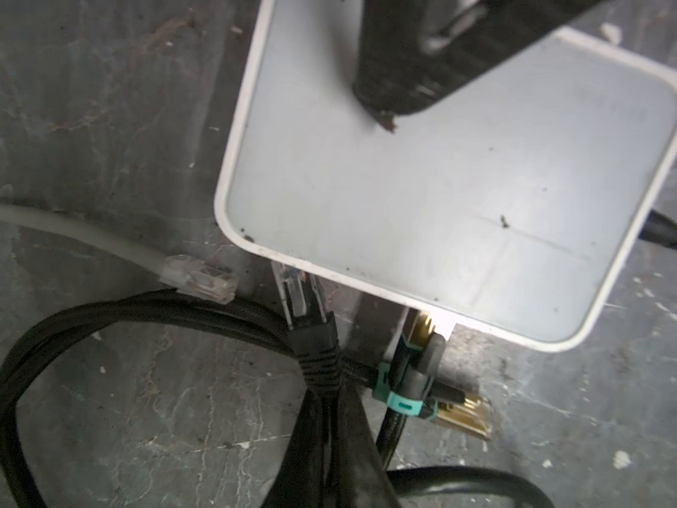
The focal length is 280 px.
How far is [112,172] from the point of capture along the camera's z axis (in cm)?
10.0

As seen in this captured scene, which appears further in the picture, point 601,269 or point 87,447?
point 87,447

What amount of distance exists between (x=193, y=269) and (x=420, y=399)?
90 millimetres

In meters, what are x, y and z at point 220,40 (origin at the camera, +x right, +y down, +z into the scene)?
(-0.038, -0.064, 0.087)

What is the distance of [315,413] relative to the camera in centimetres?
7.9

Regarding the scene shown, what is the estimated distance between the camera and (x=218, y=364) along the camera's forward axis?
11.8cm

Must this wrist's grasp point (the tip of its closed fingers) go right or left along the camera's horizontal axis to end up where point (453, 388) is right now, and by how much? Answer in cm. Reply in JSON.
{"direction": "right", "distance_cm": 4.6}

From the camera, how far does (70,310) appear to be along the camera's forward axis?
0.364ft

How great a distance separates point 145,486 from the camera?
138 millimetres

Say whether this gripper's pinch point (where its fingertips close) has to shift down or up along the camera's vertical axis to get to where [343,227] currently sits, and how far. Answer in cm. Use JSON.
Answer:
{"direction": "up", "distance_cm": 5.4}

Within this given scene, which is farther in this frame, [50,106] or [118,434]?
[118,434]

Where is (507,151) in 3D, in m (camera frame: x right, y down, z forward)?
(0.048, -0.027, 0.081)

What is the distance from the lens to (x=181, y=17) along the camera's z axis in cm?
8.7

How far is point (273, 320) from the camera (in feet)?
0.35

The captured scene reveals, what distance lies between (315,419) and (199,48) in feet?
0.36

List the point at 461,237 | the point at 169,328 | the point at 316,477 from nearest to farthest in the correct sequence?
1. the point at 316,477
2. the point at 461,237
3. the point at 169,328

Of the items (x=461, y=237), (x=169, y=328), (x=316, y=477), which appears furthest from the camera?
(x=169, y=328)

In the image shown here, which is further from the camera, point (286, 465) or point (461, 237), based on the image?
point (461, 237)

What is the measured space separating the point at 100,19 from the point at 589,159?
0.16 metres

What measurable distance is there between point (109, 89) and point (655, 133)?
6.75 inches

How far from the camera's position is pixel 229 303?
10.7 centimetres

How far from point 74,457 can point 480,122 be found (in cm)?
21.5

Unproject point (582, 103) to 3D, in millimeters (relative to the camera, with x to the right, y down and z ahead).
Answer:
(68, -40, 80)

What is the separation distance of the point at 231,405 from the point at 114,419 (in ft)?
0.19

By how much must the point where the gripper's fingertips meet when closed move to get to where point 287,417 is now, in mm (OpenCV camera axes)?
(-18, 18, 27)

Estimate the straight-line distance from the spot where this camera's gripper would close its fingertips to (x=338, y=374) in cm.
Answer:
1.8

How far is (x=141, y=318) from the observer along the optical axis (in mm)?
107
